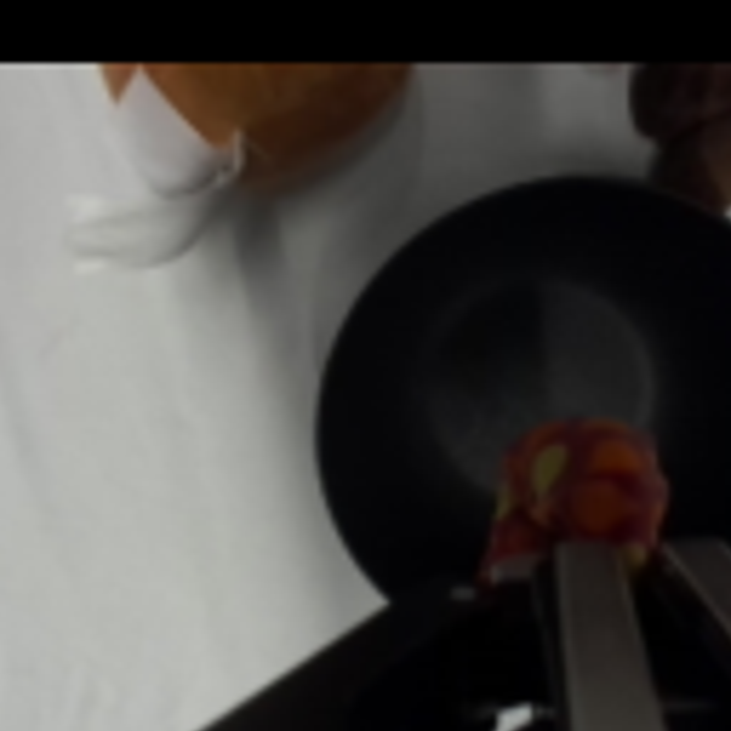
Say the depth of the point at pixel (419,396). Answer in m. Number only.
Answer:
0.28
In the actual world, the surface at (237,585) is how far from the surface at (316,305), in m? Number only.
Answer:
0.13
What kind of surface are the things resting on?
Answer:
They are resting on a white, slightly wrinkled surface that looks like cloth.
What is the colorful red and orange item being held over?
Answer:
A round black bowl
Between the surface at (65,356) and the surface at (414,254), which is further from where the shot was taken?
Answer:
surface at (65,356)
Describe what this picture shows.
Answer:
A gripper holds a red, orange and yellow-green item above a black bowl on a white surface, with a brown-orange object and a dark object partly visible at the top.
Need to know the nearer one: the surface at (579,197) or the surface at (316,305).
Answer:
surface at (579,197)
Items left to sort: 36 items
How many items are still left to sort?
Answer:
There are 36 items left to sort.
